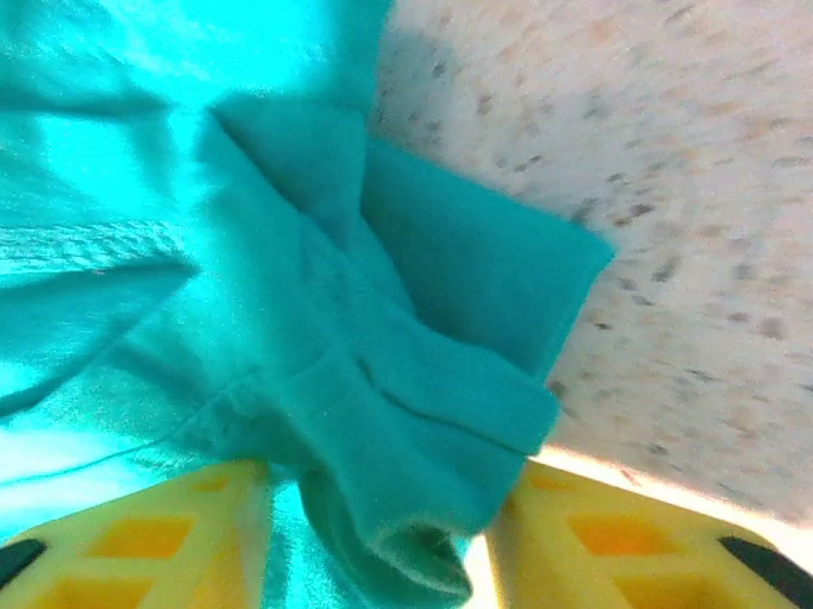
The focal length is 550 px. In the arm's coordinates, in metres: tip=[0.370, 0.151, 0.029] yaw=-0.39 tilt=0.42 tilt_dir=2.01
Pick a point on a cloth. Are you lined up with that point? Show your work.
Cloth: pixel (185, 273)
Where the gripper would land: (376, 482)
Gap right in the image ≈ -0.039 m
Gap up in the image ≈ 0.034 m
Image right, in the arm's axes = (cos(yaw), sin(yaw)) = (cos(-0.39), sin(-0.39)) = (0.925, -0.380)
Image up, in the arm's axes = (-sin(yaw), cos(yaw)) = (0.380, 0.925)
Move = gap right × image right + gap up × image up = -0.039 × (0.925, -0.380) + 0.034 × (0.380, 0.925) = (-0.023, 0.046) m
Target = tip + move = (0.370, 0.151) + (-0.023, 0.046) = (0.347, 0.197) m
Distance to move = √((-0.023)² + 0.046²) = 0.051 m
Lined up (within 0.02 m)? 0.051 ≥ 0.02, so no
